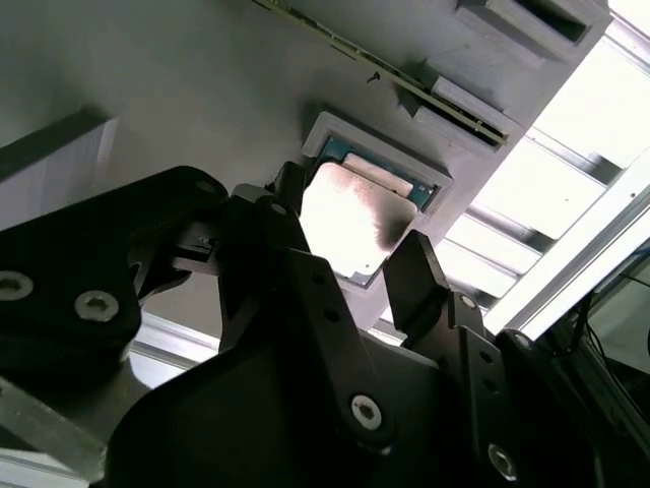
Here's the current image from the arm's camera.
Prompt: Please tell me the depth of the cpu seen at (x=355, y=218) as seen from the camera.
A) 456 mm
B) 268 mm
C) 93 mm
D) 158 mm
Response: D)

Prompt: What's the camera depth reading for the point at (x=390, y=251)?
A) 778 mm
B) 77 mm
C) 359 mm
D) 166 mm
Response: D)

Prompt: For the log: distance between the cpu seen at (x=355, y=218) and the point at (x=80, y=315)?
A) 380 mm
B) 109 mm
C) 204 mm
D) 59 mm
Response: B)

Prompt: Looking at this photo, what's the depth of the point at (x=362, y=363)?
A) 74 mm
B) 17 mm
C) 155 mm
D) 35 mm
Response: A)

